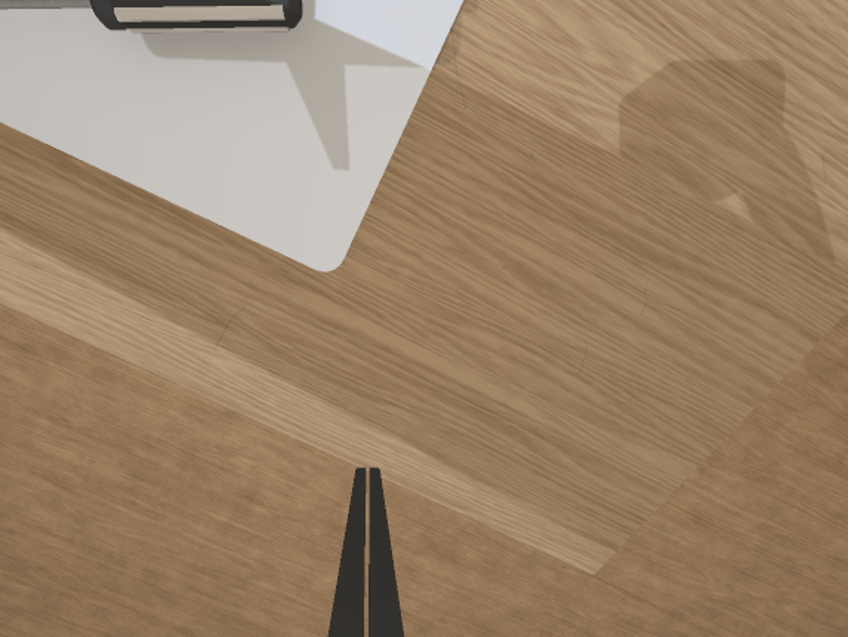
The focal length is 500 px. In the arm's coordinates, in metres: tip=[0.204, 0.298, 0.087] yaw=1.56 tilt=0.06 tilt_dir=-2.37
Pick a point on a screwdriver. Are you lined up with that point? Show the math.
Screwdriver: at (167, 5)
Going straight down, the gripper lands at: (380, 304)
Gap right in the image ≈ -0.080 m
Gap up in the image ≈ 0.123 m
Image right, in the arm's axes = (cos(yaw), sin(yaw)) = (cos(1.56), sin(1.56)) = (0.011, 1.000)
Image up, in the arm's axes = (-sin(yaw), cos(yaw)) = (-1.000, 0.011)
Move = gap right · image right + gap up · image up = -0.080 · (0.011, 1.000) + 0.123 · (-1.000, 0.011) = (-0.124, -0.079) m
Goal = tip + move = (0.204, 0.298) + (-0.124, -0.079) = (0.080, 0.219) m
Length of the move = √((-0.124)² + (-0.079)²) = 0.147 m
Lined up (within 0.02 m)? 0.147 ≥ 0.02, so no
